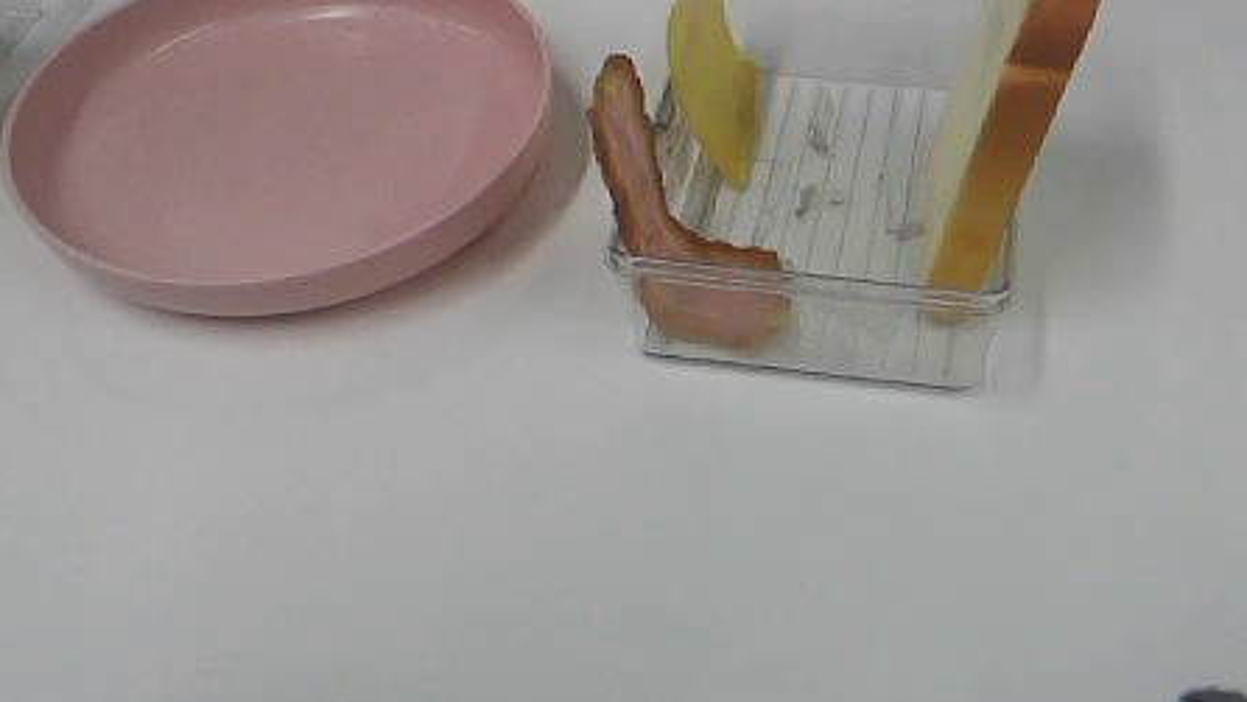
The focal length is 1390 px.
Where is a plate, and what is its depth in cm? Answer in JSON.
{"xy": [272, 135], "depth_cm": 56.1}
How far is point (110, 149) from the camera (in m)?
0.551
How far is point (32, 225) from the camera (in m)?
0.487
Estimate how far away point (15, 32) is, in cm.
61.8
